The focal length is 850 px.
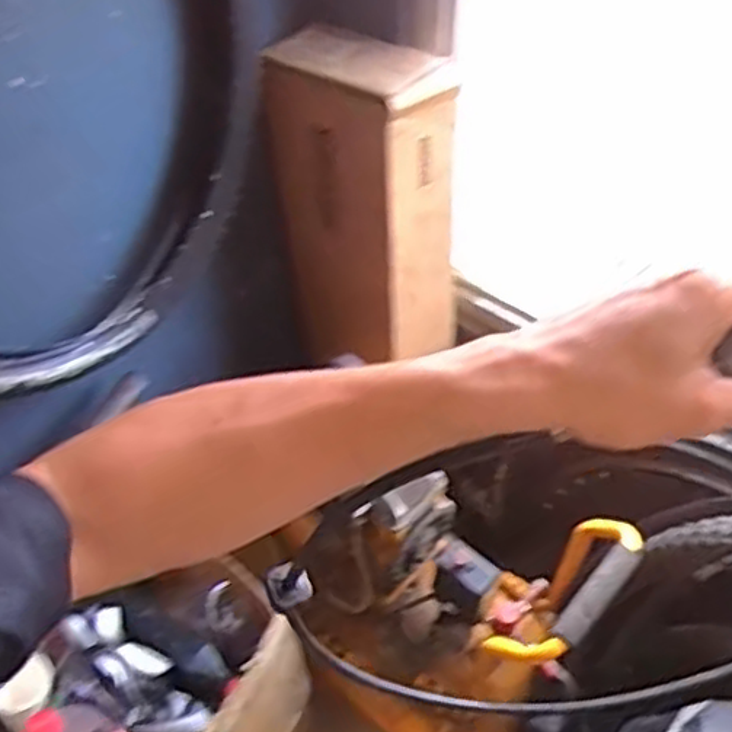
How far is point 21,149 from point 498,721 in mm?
925

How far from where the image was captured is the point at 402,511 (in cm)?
106.3

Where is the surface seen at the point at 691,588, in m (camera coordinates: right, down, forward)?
(0.401, 0.273, 1.089)

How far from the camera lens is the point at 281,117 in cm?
107.6

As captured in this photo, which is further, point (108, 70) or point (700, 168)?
point (700, 168)

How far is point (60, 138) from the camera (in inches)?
36.01

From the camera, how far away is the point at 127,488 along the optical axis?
1.269 feet

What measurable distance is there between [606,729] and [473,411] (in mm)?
901

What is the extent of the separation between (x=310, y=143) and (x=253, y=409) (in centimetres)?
76.7

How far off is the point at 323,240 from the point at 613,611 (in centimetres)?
61.5

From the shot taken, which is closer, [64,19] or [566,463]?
[64,19]

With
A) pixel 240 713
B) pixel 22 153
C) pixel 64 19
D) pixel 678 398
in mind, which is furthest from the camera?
pixel 240 713

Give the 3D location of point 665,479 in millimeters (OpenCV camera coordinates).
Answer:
(399, 150, 1169)

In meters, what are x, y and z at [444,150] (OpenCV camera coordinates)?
(0.097, -0.269, 1.054)

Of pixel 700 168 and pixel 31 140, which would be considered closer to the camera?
pixel 31 140

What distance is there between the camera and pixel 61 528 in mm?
383

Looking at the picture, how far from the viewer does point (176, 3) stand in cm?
90.6

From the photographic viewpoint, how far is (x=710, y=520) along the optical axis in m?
1.050

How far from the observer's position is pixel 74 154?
0.942 m

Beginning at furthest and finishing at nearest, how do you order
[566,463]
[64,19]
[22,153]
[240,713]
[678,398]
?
[566,463], [240,713], [22,153], [64,19], [678,398]

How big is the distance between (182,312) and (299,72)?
331 mm

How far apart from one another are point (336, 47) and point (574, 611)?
72.5 cm

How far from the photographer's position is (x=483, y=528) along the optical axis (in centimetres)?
160.4
